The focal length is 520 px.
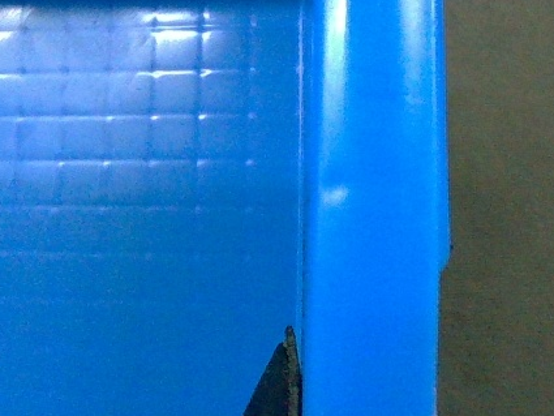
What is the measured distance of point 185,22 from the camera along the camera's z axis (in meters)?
0.25

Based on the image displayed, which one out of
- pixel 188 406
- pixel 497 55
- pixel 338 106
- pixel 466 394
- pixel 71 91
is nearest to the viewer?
pixel 338 106

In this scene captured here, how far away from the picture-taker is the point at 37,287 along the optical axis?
23.2 centimetres

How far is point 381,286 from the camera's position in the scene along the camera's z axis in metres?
0.07

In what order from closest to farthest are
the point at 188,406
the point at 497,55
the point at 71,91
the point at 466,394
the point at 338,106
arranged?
1. the point at 338,106
2. the point at 188,406
3. the point at 71,91
4. the point at 466,394
5. the point at 497,55

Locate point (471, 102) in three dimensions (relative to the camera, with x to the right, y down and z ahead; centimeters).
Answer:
(15.2, -8.3, 41.3)

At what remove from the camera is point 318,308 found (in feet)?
0.21

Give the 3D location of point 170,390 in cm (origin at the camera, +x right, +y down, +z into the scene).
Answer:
(-4.6, 8.0, 22.2)

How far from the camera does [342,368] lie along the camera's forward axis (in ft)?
0.21

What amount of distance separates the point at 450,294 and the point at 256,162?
0.606 feet

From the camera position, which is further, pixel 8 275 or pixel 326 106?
pixel 8 275

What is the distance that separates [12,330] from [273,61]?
6.72 inches

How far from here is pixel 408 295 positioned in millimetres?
64

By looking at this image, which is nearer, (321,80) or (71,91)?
(321,80)

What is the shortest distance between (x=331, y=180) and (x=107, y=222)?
0.19 metres

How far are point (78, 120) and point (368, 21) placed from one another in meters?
0.20

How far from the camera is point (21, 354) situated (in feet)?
0.75

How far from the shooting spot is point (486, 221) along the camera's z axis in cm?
36.9

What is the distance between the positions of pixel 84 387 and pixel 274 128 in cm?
14.3

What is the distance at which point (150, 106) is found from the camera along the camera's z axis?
0.24 meters

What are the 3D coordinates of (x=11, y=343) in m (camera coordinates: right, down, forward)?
(-0.120, 0.061, 0.230)

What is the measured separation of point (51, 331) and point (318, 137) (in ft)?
0.67

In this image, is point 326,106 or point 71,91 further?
point 71,91
